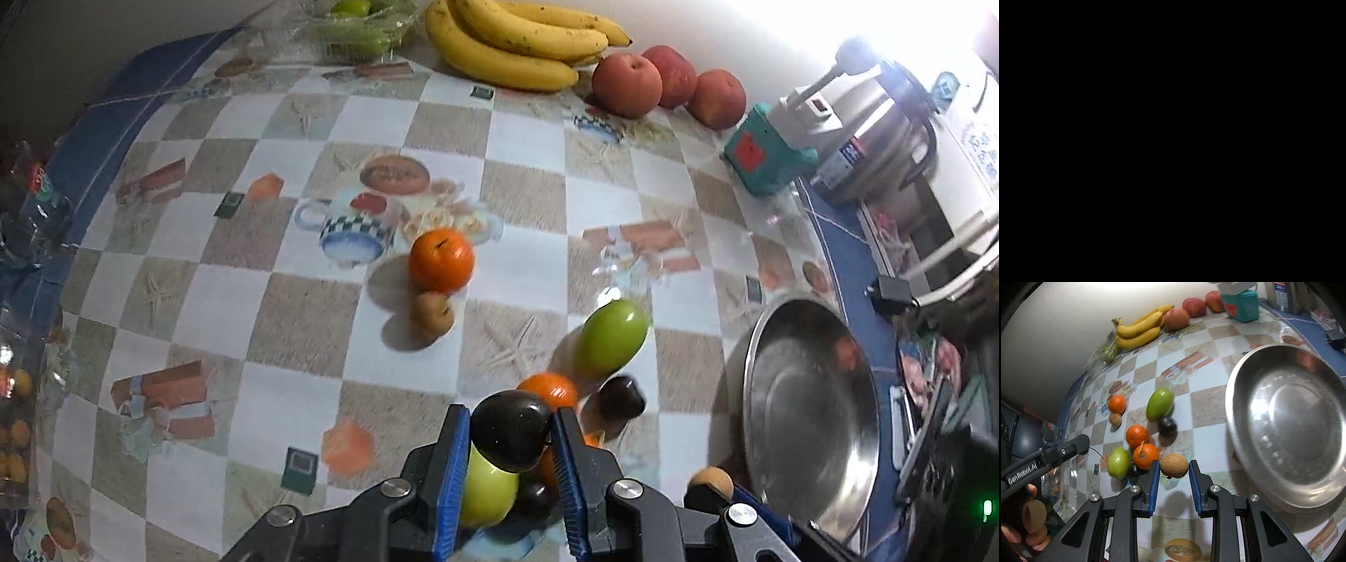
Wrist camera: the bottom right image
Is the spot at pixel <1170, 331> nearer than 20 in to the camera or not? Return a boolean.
true

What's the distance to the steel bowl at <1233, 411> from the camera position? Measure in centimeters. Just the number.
13.3

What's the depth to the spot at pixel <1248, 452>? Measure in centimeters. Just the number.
11.8

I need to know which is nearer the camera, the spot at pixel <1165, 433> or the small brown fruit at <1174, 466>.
small brown fruit at <1174, 466>

